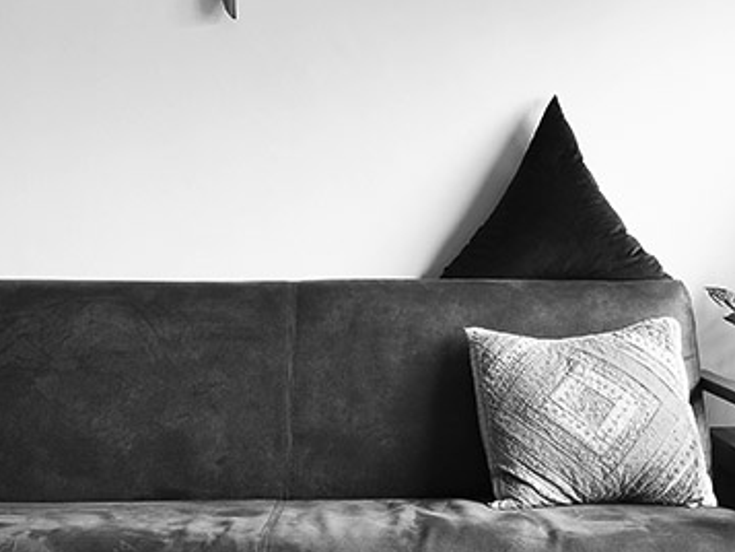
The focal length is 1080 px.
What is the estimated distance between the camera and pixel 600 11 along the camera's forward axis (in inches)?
110

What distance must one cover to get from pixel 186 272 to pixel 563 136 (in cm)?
101

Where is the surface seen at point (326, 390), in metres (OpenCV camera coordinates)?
(-0.09, 0.26, 2.44)

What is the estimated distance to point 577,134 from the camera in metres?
2.79

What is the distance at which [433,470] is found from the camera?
2.39 m

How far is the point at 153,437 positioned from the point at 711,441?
1.30m

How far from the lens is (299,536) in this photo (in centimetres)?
194

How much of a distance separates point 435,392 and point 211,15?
111 cm

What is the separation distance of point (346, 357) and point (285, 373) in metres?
0.14

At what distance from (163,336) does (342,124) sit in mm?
728

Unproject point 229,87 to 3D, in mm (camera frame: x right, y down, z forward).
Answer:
(-351, -479, 2736)

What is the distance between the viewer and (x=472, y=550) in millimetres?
1899

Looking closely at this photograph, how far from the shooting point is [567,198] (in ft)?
8.78

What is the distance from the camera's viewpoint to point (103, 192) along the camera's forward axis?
107 inches

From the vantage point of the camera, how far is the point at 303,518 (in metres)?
2.07

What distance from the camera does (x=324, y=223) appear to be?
2766mm

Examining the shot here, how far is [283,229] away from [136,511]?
34.6 inches

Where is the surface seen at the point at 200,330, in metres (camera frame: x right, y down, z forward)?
(-0.38, 0.12, 2.46)
